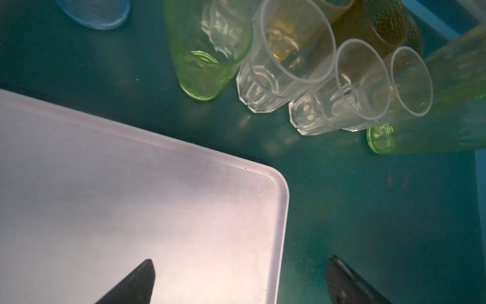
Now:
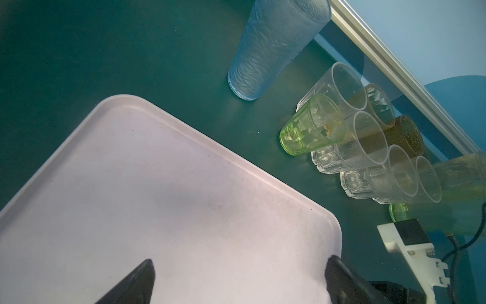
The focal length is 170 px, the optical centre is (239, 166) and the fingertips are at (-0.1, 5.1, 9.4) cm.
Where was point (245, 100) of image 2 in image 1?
[109, 29]
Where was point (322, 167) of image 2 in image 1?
[255, 106]
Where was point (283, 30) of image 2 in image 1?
out of view
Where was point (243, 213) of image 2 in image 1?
[131, 196]
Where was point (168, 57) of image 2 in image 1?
out of view
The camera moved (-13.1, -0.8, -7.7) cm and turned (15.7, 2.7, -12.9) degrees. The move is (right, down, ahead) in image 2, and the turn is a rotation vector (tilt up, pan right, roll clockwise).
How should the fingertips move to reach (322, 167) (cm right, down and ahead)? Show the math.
Match in image 1: (255, 106)
Lens distortion: small
Without the rotation = (255, 106) rotated by (-15.7, -2.7, 12.9) degrees = (254, 159)
Disparity in x = 254 - 322 = -68 px
Pixels from centre = 254 - 239 = 15 px
Depth = (focal length * move right - pixels from centre * move ahead) / disparity = (170 * (-13.1) - 15 * (-7.7)) / (-68) = (-2227 - (-115.5)) / (-68) = -2111.5 / (-68) = 31.1 cm
Right of the camera = (x - centre x) * depth / focal length = (322 - 239) * 31.1 / 170 = 15.2 cm
Down from the camera = (y - centre y) * depth / focal length = (167 - 166) * 31.1 / 170 = 0.2 cm
From the fingertips = (right, down, depth) - fingertips = (15.2, 0.2, 31.1) - (-0.1, 5.1, 9.4) = (15.3, -4.9, 21.7) cm
If I closed now, would that point be between the fingertips? no
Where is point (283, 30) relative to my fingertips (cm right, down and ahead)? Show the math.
Match in image 1: out of view, so can't triangulate
Depth by eye ≈ 17.9 cm
Right of the camera ≈ 4.6 cm
Down from the camera ≈ -13.4 cm
From the fingertips = (right, down, depth) - fingertips = (4.6, -13.4, 17.9) - (-0.1, 5.1, 9.4) = (4.7, -18.5, 8.5) cm
If I closed now, would that point be between the fingertips? no
